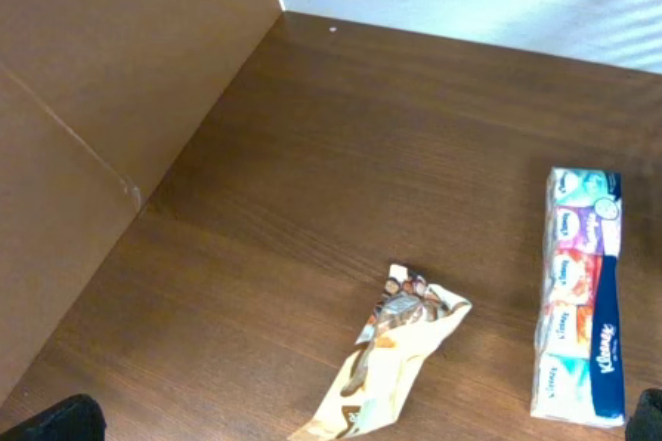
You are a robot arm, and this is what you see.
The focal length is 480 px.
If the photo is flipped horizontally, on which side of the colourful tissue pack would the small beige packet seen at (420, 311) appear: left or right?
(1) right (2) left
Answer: 1
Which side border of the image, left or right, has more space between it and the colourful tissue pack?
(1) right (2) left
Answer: 2
